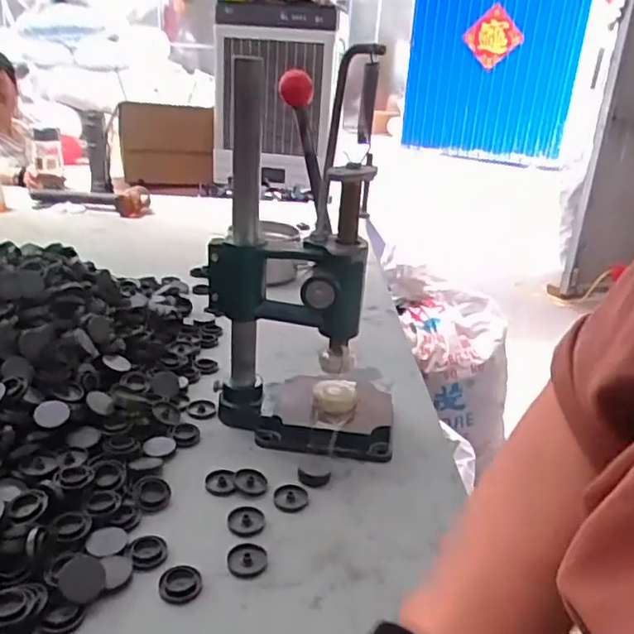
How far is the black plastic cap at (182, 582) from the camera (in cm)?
47.4
